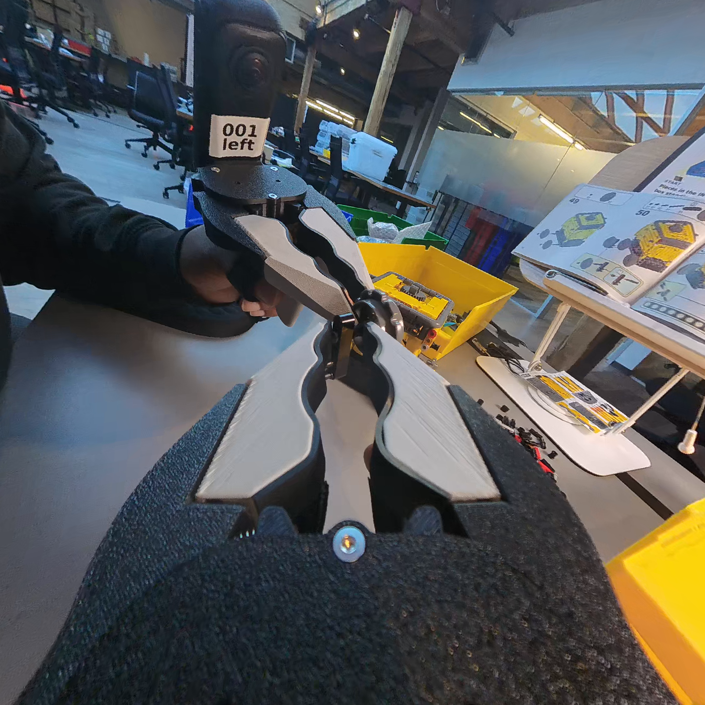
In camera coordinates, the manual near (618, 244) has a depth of 0.36 m.
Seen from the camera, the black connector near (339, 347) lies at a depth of 0.15 m.
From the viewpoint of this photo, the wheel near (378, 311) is 0.15 m away.
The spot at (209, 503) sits 0.06 m from the camera.
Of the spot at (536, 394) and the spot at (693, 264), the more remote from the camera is the spot at (536, 394).
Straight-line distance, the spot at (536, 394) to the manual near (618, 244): 0.22 m.
